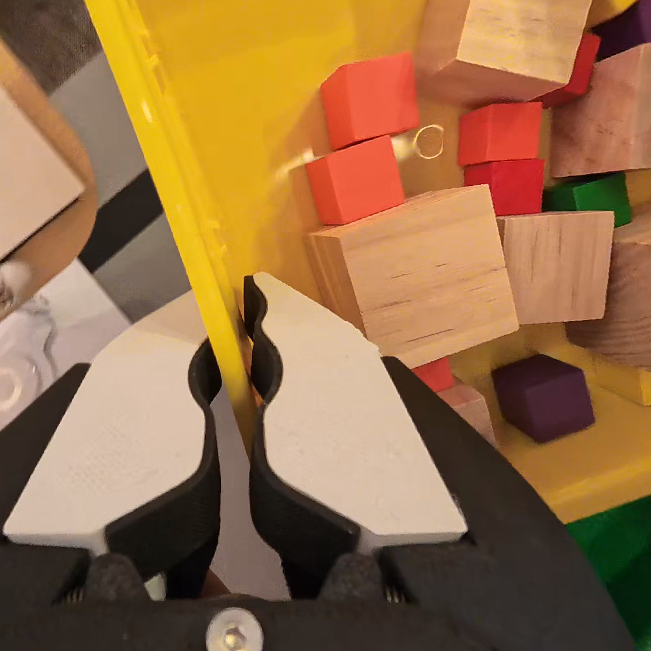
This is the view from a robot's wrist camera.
Input: Hey, which is nearer the camera, the spot at pixel (196, 452) or the spot at pixel (231, 450)?
Output: The spot at pixel (196, 452) is nearer.
Input: Give the depth of the spot at pixel (92, 329) relative to the camera. (Unit: centimetres)
Output: About 36.0 centimetres from the camera.
Input: If I'm looking through this camera, how far away is the spot at pixel (121, 68), in centimetres?
Output: I'd estimate 7.9 centimetres.
